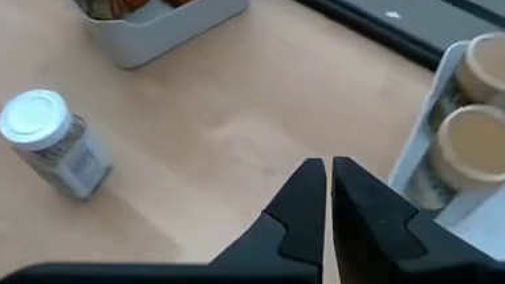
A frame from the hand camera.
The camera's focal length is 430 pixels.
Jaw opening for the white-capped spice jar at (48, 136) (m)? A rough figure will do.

about 0.05 m

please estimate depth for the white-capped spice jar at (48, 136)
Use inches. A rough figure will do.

about 12 in

